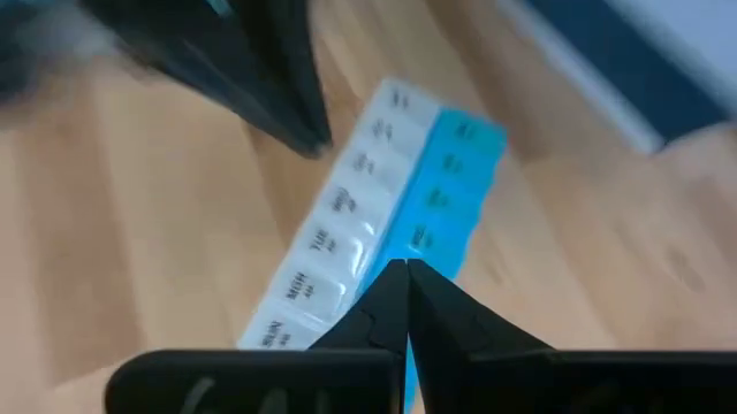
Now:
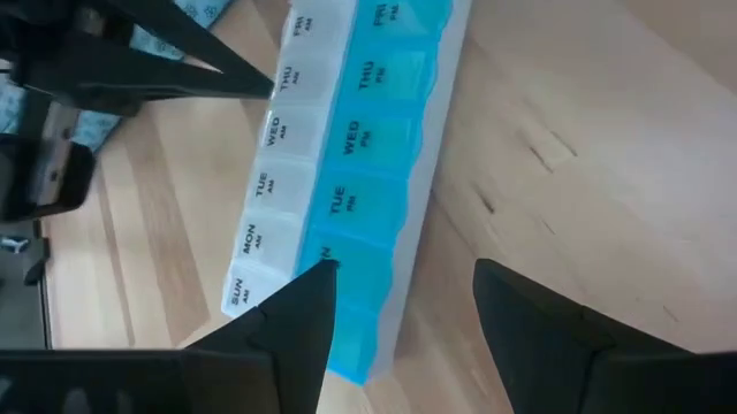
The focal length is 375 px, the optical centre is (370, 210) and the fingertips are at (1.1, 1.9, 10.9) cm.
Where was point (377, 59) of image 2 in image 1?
[442, 189]
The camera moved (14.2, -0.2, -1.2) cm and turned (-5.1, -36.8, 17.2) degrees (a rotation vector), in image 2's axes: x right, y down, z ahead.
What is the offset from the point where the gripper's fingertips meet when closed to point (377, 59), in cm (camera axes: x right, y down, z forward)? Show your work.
Match in image 1: (442, 189)
Lens distortion: small
With the camera's turn undone = (442, 189) rotated by (5.1, 36.8, -17.2) degrees = (757, 59)
Disparity in x = 757 − 377 = 380 px
Pixels from centre = 757 − 370 = 387 px
Depth = (focal length × move right − pixels from centre × move ahead) / disparity = (375 × 14.2 − 387 × (-1.2)) / 380 = (5325 − (-464.4)) / 380 = 5789.4 / 380 = 15.2 cm
Right of the camera = (x − centre x) × depth / focal length = (377 − 370) × 15.2 / 375 = 0.3 cm
Down from the camera = (y − centre y) × depth / focal length = (59 − 210) × 15.2 / 375 = -6.1 cm
From the fingertips = (right, down, depth) − fingertips = (0.3, -6.1, 15.2) − (1.1, 1.9, 10.9) = (-0.8, -8.0, 4.3) cm
Would closing now pinch that exact spot? no
